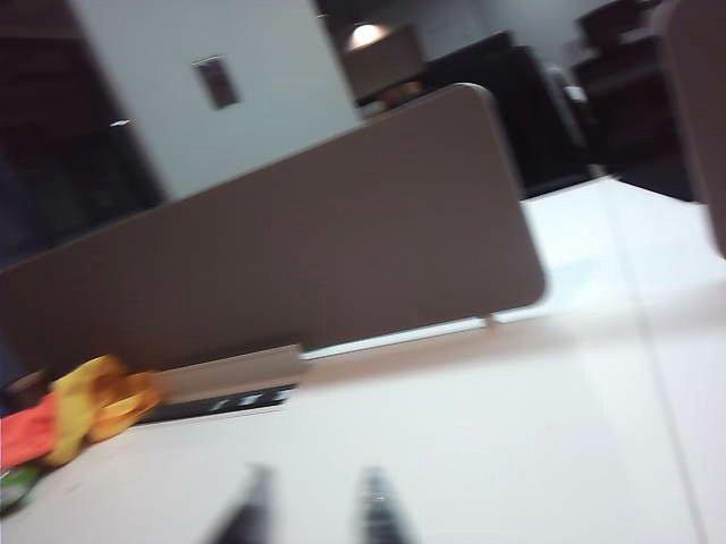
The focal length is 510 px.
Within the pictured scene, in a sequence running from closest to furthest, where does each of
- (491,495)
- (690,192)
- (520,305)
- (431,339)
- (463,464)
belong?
(491,495)
(463,464)
(520,305)
(431,339)
(690,192)

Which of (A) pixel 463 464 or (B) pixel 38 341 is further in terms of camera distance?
(B) pixel 38 341

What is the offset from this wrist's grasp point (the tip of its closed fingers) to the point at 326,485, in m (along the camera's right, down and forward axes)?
(-0.039, 0.201, 0.477)

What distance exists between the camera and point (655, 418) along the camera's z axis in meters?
0.484

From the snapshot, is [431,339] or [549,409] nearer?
[549,409]

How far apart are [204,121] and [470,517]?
240.1 centimetres

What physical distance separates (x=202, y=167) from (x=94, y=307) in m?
1.597

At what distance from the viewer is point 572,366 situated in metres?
0.611

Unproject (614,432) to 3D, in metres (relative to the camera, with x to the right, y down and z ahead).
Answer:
(0.230, 0.152, 0.488)

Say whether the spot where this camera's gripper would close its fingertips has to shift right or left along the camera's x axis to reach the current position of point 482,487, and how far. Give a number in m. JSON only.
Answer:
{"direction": "right", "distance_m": 0.115}

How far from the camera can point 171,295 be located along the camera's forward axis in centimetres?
95.3

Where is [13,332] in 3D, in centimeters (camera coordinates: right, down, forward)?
(-79.9, 14.0, 116.0)

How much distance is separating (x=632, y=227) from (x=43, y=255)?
1.129 m

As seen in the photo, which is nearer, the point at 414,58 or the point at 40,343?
the point at 40,343

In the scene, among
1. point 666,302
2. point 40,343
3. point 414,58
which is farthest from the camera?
point 414,58

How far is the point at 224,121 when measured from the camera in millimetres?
2507

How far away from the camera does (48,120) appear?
11.795 feet

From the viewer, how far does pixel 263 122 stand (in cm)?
255.6

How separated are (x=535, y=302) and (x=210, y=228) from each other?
53.2 centimetres

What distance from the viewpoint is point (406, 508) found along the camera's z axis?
494 millimetres

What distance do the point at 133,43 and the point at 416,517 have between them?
8.313 feet

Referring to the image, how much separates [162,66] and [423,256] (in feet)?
7.083

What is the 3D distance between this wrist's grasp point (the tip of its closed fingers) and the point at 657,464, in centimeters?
44.0

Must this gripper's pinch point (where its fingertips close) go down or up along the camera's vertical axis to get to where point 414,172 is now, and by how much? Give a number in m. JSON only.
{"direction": "up", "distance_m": 0.173}

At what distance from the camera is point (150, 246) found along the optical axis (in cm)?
92.1

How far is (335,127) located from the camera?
2.662m

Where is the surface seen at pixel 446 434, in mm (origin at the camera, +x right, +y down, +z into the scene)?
(86, 184, 579)
